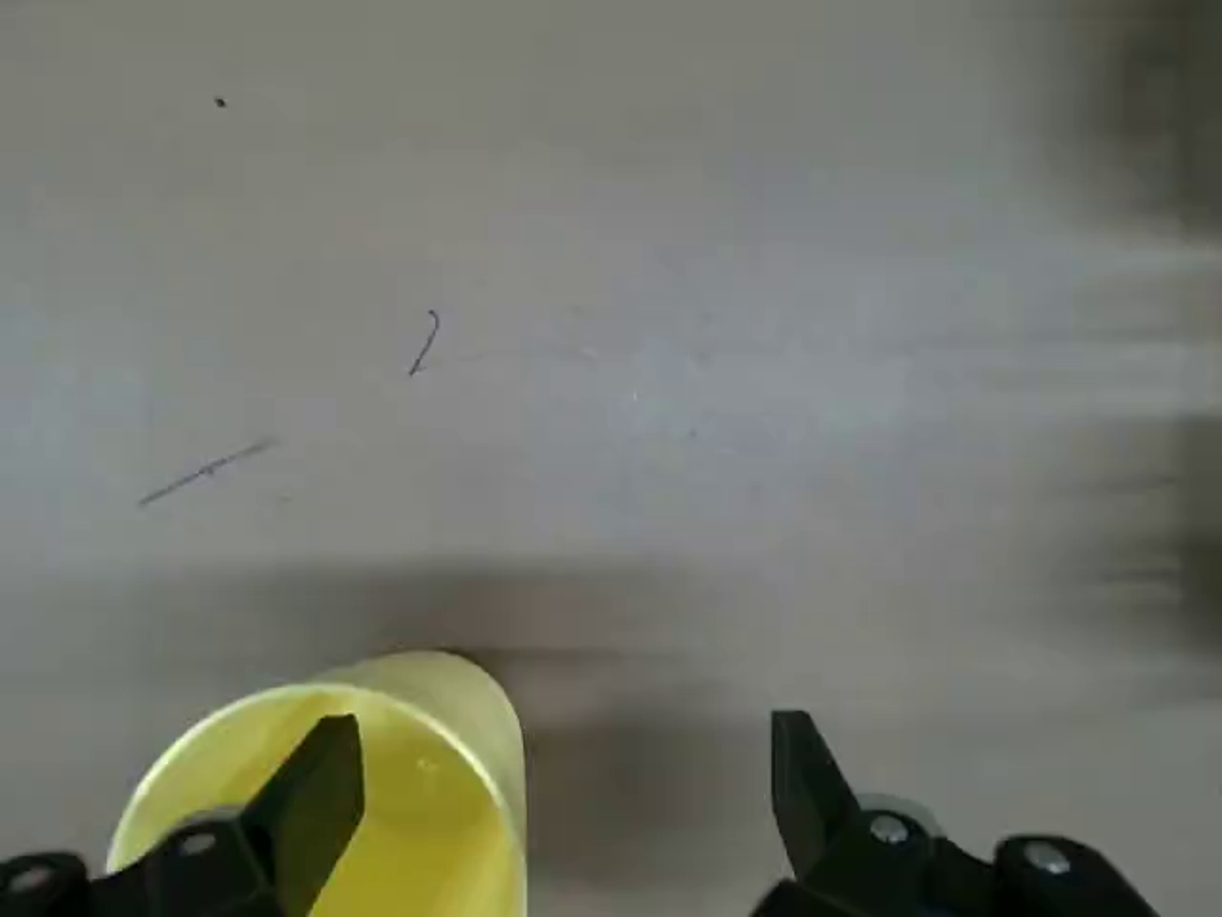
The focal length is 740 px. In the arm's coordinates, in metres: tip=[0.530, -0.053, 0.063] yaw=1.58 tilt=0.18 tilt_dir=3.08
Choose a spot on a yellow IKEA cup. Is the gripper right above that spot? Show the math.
Yellow IKEA cup: pixel (440, 841)
Where the gripper would land: (582, 666)
Gap right in the picture ≈ -0.038 m
Gap up in the picture ≈ -0.044 m
Picture right, in the arm's axes = (cos(yaw), sin(yaw)) = (cos(1.58), sin(1.58)) = (-0.009, 1.000)
Picture up, in the arm's axes = (-sin(yaw), cos(yaw)) = (-1.000, -0.009)
Move = gap right × picture right + gap up × picture up = -0.038 × (-0.009, 1.000) + (-0.044) × (-1.000, -0.009) = (0.044, -0.038) m
Target = tip + move = (0.530, -0.053) + (0.044, -0.038) = (0.574, -0.091) m
Distance to move = √(0.044² + (-0.038)²) = 0.058 m
Lined up (within 0.02 m)? 0.058 ≥ 0.02, so no
